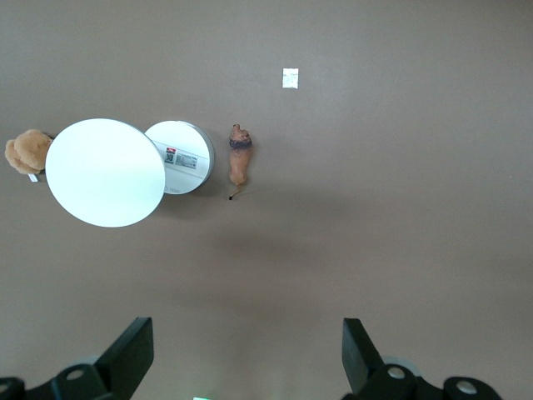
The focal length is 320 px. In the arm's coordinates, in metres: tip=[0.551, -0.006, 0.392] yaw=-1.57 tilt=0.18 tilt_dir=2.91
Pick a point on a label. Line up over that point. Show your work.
Label: at (185, 159)
Where the gripper would land: (272, 179)
Offset right in the image ≈ -0.139 m
Offset up in the image ≈ 0.039 m
Image right, in the arm's axes = (cos(yaw), sin(yaw)) = (cos(-1.57), sin(-1.57)) = (0.001, -1.000)
Image up, in the arm's axes = (-sin(yaw), cos(yaw)) = (1.000, 0.001)
Move = offset right × image right + offset up × image up = -0.139 × (0.001, -1.000) + 0.039 × (1.000, 0.001) = (0.039, 0.139) m
Goal = tip + move = (0.551, -0.006) + (0.039, 0.139) = (0.590, 0.133) m
Length of the move = √(0.039² + 0.139²) = 0.144 m
Lined up already (within 0.02 m)? 0.144 ≥ 0.02, so no
